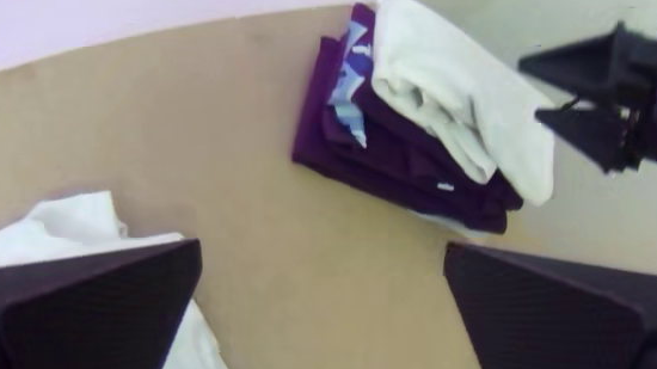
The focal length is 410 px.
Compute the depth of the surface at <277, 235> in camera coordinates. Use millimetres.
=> Approximately 411 mm
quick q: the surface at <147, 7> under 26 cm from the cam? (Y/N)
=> N
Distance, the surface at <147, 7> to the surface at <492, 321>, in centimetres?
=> Approximately 61.3 cm
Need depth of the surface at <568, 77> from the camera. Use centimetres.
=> Approximately 22.5 cm
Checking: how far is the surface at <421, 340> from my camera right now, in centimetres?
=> Approximately 45.9 cm
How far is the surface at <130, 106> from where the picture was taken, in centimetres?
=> Approximately 37.0 cm
